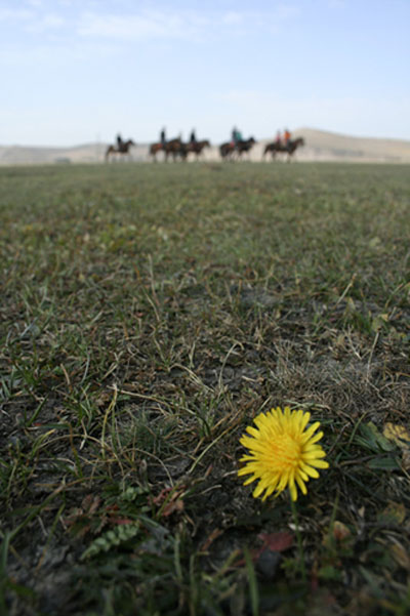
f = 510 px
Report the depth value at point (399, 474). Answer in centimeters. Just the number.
23.0
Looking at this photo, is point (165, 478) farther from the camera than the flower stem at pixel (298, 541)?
yes
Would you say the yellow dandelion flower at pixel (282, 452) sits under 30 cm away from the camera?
yes
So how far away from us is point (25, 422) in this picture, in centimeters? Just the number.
27.3
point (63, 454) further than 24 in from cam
no
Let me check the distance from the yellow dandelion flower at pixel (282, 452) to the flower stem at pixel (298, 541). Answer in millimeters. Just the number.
37
